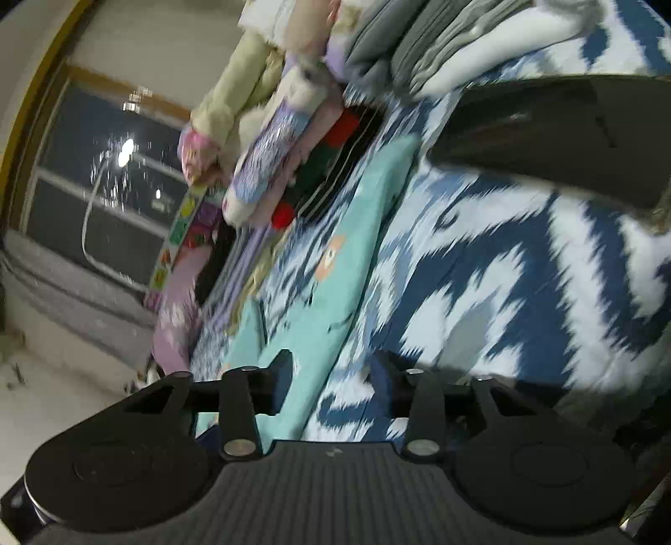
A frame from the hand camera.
[request] In this picture, how far from the camera is point (473, 251)? Answer in cm.
[reply] I'd estimate 13.7 centimetres.
[request] In this picture, how far from the camera is point (373, 195)? Answer in cm.
[reply] I'd estimate 23.4 centimetres.
[request] In this picture, how far from the camera is point (264, 251)? Answer in cm.
[reply] I'd estimate 54.3 centimetres.
[request] In this picture, how far from the camera is point (95, 229)? Answer in cm.
[reply] I'd estimate 161.7 centimetres.
[request] In this picture, how far from the camera is point (534, 193)? Answer in cm.
[reply] I'd estimate 11.5 centimetres.
